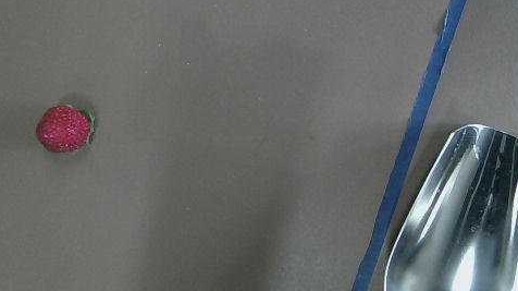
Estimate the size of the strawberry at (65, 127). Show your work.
True size ~ 3.1 cm
Edge pixels: (65, 105), (65, 152)
Size in the image = 152 - 105 = 47 px
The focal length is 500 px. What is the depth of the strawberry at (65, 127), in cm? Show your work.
Depth = focal length * true size / size in the image = 500 * 3.1 / 47 = 33.0 cm
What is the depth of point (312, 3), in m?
0.338
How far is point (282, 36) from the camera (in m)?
0.339
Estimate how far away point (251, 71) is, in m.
0.340
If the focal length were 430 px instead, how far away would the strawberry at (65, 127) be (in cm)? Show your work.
Depth = focal length * true size / size in the image = 430 * 3.1 / 47 = 28.4 cm
